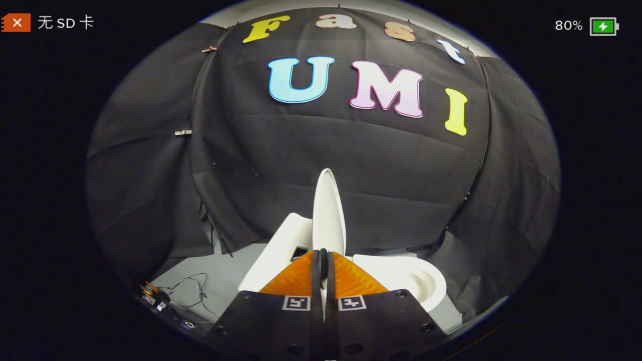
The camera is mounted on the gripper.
Prompt: Next: point (227, 254) or point (201, 190), which is closer to the camera? Answer in a sentence.
Response: Point (227, 254) and point (201, 190) differ in depth, and the closer of them is point (201, 190).

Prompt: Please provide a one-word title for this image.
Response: Gripper

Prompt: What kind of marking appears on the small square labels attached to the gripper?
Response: Black-and-white fiducial-style patterns

Prompt: Are the camera and point (367, 283) more than 5 centimetres apart? Yes or no?
Response: yes

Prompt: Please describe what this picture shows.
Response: A fisheye view shows a gripper with orange fingers in front of white objects, with a black cloth backdrop bearing colourful letters that read "Fast UMI".

Prompt: Tell me if the point at (225, 271) is beyond 60 centimetres from the camera. Yes or no?
Response: yes

Prompt: What is the distance between point (201, 190) and the point at (225, 271), measured point to point? Answer in a sentence.
Response: The actual distance between point (201, 190) and the point at (225, 271) is close to 85.7 centimetres.

